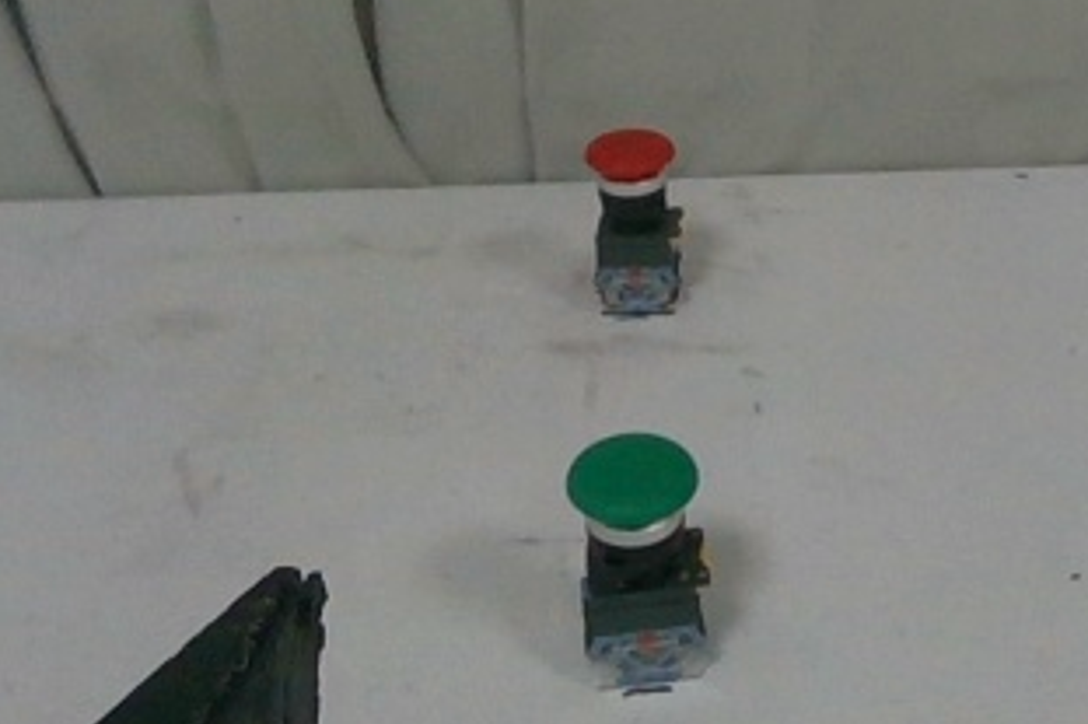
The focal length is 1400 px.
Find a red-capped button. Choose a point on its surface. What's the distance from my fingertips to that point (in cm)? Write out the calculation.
Where the fingertips would meet: pixel (832, 573), depth ≈ 10.0 cm
Red-capped button: pixel (631, 155), depth ≈ 58.8 cm
Forward = object depth - fingertip depth = 58.8 - 10.0 = 48.8 cm
Right of the fingertips ≈ -4.6 cm
Down from the fingertips ≈ -6.7 cm
Total distance = √(forward² + right² + down²) = √(48.8² + (-4.6)² + (-6.7)²) = 49.5 cm
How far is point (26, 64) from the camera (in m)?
0.675
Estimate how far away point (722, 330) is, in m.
0.603
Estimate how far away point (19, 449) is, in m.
0.549
